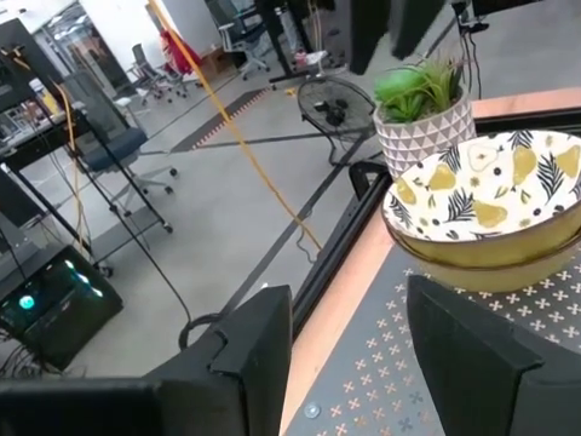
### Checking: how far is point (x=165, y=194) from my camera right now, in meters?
Around 3.326 m.

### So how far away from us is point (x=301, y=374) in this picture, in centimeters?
Maybe 41.5 cm.

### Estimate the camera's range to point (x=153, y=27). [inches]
That's 190.3 in.

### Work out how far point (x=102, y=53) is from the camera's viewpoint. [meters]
The depth is 4.466 m.

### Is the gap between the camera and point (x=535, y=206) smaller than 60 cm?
Yes

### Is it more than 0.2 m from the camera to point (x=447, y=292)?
No

